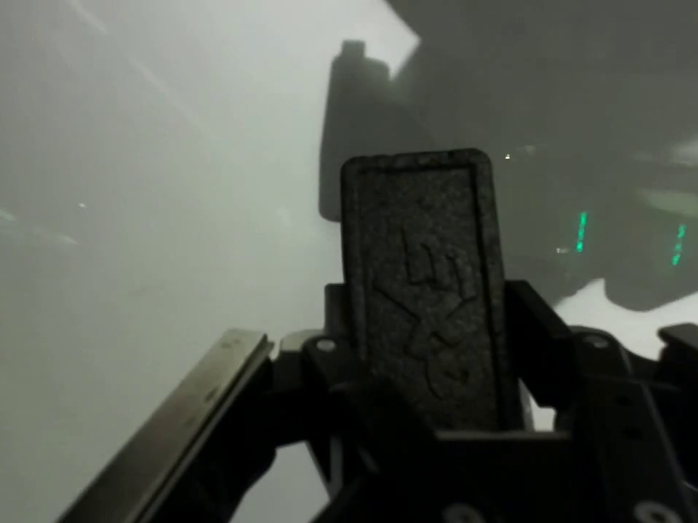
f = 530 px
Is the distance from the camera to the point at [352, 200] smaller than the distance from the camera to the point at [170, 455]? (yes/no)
no
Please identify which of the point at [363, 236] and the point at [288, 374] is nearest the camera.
Going with the point at [288, 374].
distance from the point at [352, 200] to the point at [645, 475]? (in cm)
Close to 11 cm.
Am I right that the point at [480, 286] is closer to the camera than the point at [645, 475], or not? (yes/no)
no
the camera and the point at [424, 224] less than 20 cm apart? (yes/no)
yes
